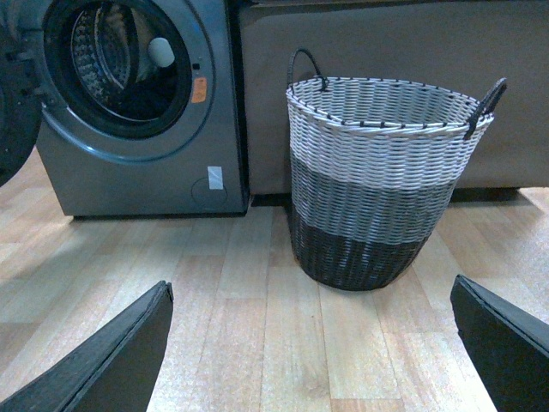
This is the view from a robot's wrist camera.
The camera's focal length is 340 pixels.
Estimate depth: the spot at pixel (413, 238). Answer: ~73.1 cm
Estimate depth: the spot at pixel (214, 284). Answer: ~85.7 cm
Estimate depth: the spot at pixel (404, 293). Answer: ~81.6 cm
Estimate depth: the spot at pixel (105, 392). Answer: ~7.0 cm
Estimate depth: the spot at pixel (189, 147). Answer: ~96.9 cm
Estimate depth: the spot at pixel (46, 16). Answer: ~76.5 cm
